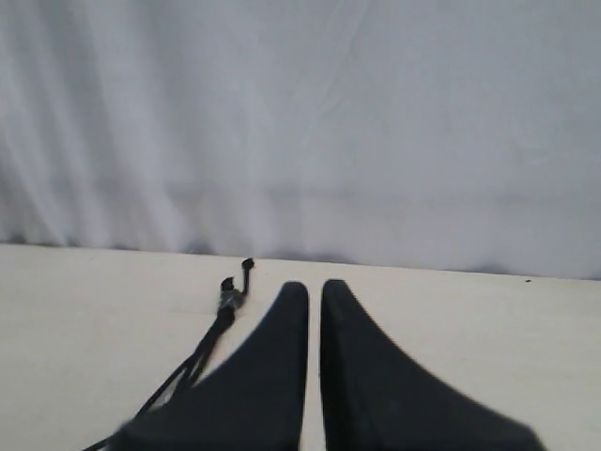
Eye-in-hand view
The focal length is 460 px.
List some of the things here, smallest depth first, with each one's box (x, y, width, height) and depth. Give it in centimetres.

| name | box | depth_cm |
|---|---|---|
| white curtain | [0, 0, 601, 278] | 57.3 |
| black cable | [83, 258, 171, 193] | 59.8 |

